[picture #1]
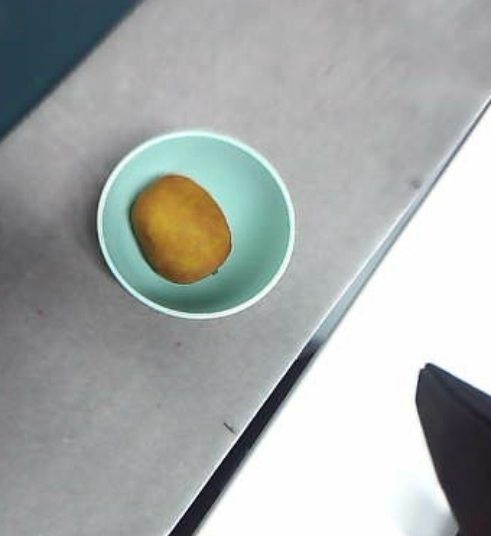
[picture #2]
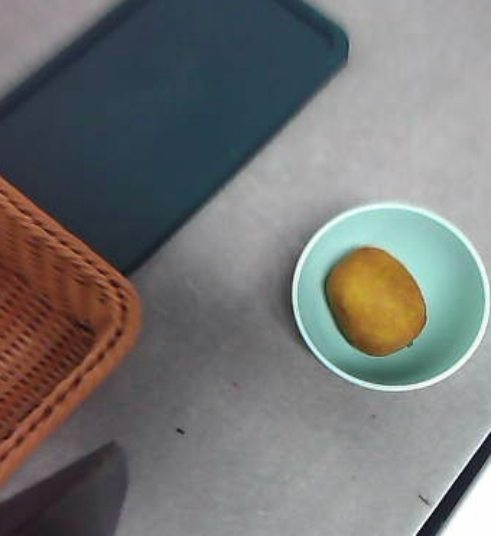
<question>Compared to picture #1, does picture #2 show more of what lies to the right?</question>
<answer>no</answer>
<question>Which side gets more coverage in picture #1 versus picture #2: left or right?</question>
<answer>right</answer>
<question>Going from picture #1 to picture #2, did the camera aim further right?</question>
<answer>no</answer>
